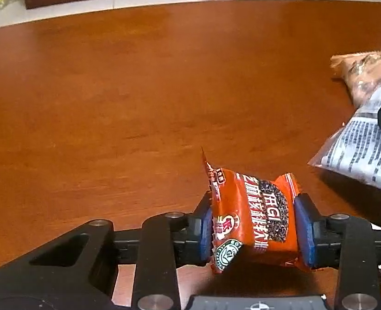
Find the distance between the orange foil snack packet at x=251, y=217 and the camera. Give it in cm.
12.5 cm
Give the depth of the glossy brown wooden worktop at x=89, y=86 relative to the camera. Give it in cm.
30.6 cm
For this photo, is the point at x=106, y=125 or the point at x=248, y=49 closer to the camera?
the point at x=106, y=125
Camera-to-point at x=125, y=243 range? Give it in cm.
9.8 cm
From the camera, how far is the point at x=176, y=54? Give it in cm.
34.1 cm
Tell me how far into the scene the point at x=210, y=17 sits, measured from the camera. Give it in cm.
40.4 cm
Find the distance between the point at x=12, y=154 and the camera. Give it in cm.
24.5 cm
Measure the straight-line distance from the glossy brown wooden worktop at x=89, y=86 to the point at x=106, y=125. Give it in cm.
6.0 cm
